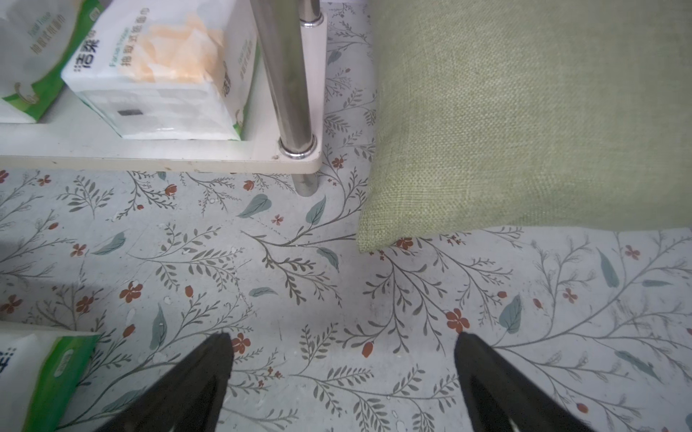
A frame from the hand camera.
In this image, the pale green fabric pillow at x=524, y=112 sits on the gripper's right.
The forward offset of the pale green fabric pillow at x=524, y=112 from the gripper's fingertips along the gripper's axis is 9.4 centimeters.
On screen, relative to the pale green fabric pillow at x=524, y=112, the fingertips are lower.
